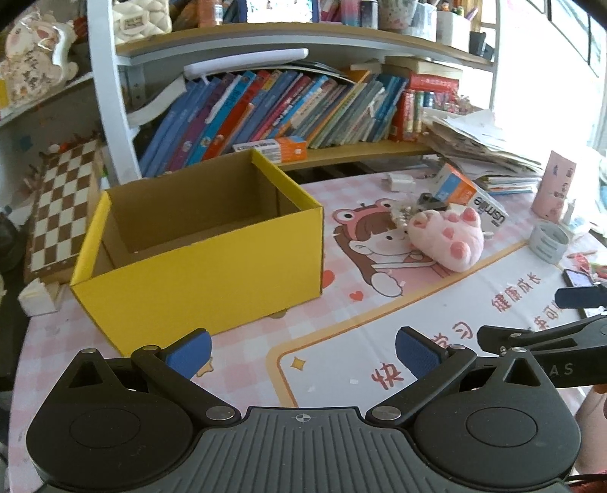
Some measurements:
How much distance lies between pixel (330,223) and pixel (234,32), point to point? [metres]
about 0.391 metres
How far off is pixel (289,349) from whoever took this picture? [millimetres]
about 279 millimetres
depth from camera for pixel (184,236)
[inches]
about 16.9 inches
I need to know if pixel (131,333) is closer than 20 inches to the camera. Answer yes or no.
yes
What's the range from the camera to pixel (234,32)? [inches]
about 14.4 inches
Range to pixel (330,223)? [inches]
about 17.8 inches
